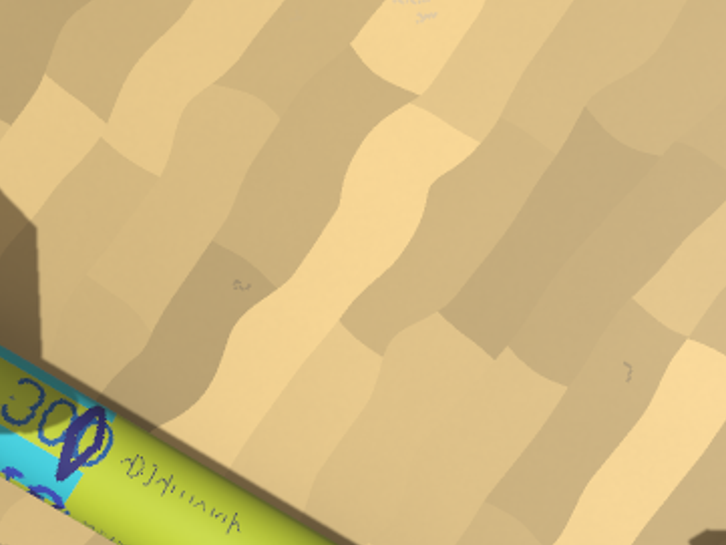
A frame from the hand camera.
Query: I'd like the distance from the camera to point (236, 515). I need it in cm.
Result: 13.2
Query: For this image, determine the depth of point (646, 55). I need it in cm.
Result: 13.2
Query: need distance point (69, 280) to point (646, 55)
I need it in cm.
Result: 7.2
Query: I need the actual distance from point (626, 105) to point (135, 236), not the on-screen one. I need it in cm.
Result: 5.9
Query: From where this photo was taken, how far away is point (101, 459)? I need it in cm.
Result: 12.8
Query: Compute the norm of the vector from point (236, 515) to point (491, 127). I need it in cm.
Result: 5.3
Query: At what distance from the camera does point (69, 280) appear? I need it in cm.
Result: 13.5
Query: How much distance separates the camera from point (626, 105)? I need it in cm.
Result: 13.3
